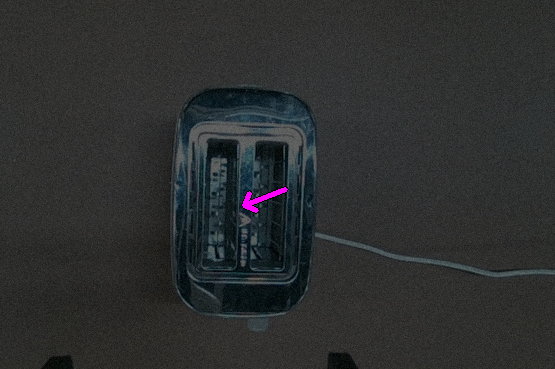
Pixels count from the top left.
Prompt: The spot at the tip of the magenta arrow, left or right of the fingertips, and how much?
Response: 29 mm to the right

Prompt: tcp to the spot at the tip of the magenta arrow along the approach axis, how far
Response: 296 mm

